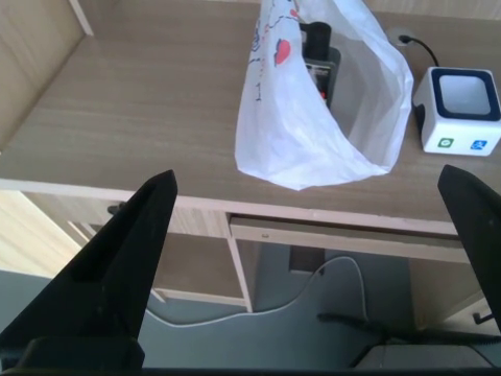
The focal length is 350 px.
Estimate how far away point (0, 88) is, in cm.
49.0
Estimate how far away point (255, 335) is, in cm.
98.9
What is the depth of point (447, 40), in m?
0.628
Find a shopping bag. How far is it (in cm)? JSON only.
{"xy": [317, 104], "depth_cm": 33.0}
